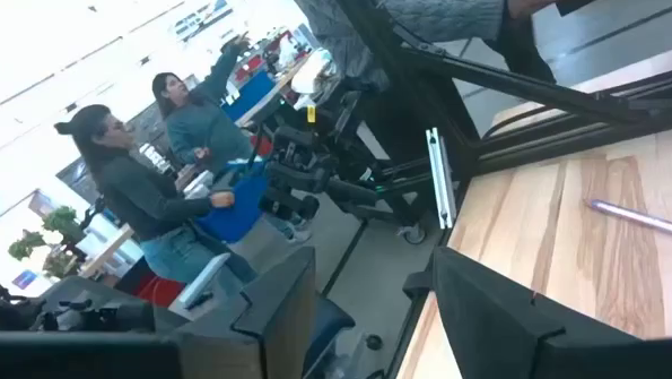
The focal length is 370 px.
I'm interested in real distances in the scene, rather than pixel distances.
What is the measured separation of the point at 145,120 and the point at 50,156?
2.780 feet

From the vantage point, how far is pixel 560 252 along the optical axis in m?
0.383

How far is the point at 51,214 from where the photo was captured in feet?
9.877

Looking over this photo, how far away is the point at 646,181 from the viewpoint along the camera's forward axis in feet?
1.243

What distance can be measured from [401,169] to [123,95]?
3.584 m

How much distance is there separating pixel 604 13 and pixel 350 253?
232.2cm

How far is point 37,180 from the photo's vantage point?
10.416 feet

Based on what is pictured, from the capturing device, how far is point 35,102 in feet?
10.489

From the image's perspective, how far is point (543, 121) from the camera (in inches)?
21.42

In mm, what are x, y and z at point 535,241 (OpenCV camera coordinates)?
(231, 60, 416)

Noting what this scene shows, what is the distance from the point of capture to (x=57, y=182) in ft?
10.575

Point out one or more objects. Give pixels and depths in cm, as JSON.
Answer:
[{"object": "table", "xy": [565, 240], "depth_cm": 39.2}]

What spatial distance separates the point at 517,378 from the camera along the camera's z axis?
0.063m

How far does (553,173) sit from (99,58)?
4024 mm

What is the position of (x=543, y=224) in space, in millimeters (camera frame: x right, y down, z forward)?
(246, 42, 427)

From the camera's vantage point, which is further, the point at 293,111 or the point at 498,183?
the point at 293,111

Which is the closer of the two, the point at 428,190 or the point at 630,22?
the point at 428,190
